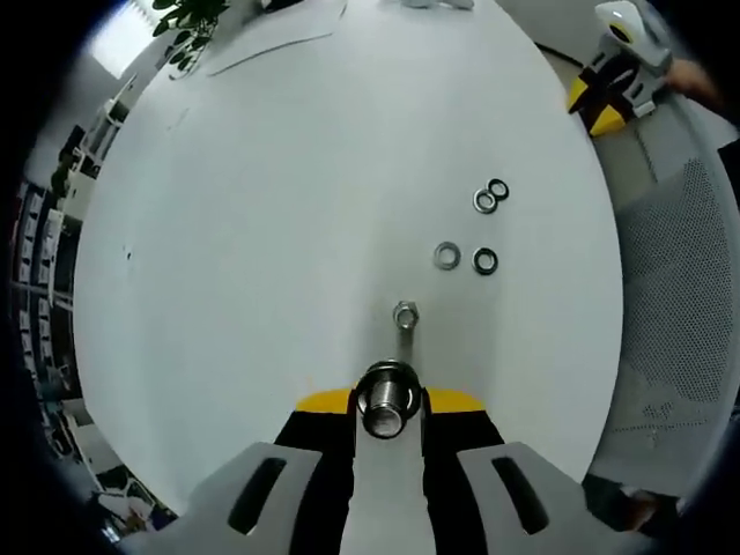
Comparing how far the spot at column 185, row 221 and the spot at column 546, row 287 are from the camera, the farther is the spot at column 185, row 221.
The spot at column 577, row 288 appears at a camera distance of 15.5 cm.
A straight line from the spot at column 546, row 287 to the spot at column 577, row 288 would be 3.5 cm long.
By my estimate, the spot at column 378, row 243 is 17.2 cm from the camera.
Along the camera's viewing axis, the spot at column 422, row 330 is 16.4 cm out.
In camera coordinates, the spot at column 505, row 135 has a depth of 17.3 cm.
The camera sees the spot at column 386, row 252 at a depth of 17.1 cm.
Measured point to point, the spot at column 378, row 243 and the spot at column 505, row 135 are 15.6 cm apart.
